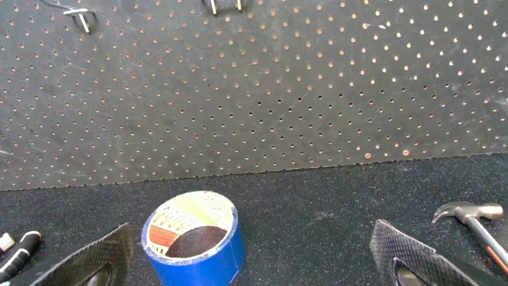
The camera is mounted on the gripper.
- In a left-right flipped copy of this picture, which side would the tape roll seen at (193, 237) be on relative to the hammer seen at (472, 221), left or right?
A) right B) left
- A) right
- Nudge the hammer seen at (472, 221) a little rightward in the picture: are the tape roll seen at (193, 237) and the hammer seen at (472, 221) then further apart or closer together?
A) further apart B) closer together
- A) further apart
